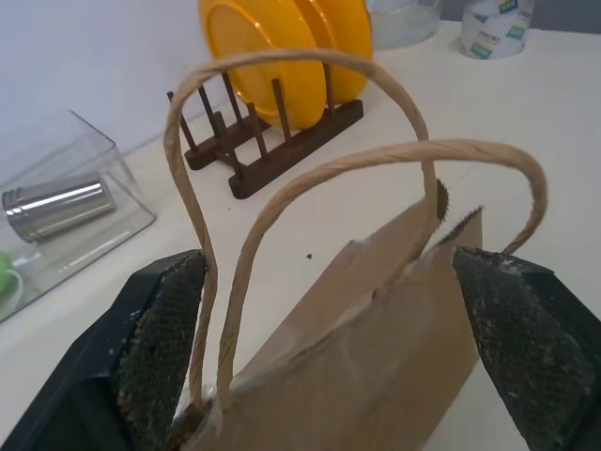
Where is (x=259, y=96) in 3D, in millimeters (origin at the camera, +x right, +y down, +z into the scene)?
(-48, -159, 444)

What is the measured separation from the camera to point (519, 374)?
0.074m

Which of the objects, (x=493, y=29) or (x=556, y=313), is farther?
(x=493, y=29)

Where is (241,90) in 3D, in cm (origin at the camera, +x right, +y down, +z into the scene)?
(-7.3, -17.3, 46.4)

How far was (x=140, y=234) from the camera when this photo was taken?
0.390 meters

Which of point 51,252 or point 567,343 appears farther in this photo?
point 51,252

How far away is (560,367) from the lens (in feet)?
0.205

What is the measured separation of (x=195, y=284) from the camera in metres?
0.095

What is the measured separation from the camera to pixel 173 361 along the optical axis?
7.8 cm

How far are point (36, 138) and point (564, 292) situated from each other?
544 mm

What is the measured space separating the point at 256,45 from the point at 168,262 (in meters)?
0.361

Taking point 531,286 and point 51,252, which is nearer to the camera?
point 531,286

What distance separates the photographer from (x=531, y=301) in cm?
7.0

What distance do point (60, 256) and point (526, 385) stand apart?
0.420 meters

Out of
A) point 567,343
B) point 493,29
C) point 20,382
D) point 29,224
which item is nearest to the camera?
point 567,343

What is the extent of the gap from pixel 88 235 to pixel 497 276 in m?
0.414

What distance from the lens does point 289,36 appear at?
353 mm

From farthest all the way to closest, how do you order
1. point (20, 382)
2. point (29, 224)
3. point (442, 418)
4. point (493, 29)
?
point (493, 29) > point (29, 224) > point (20, 382) > point (442, 418)

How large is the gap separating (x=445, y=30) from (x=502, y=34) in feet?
0.528

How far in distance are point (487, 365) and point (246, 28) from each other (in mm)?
386

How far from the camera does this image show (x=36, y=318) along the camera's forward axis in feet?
1.080

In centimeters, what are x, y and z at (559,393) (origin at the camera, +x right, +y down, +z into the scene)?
(4.4, 2.8, 6.3)

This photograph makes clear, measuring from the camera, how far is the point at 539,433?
68 mm
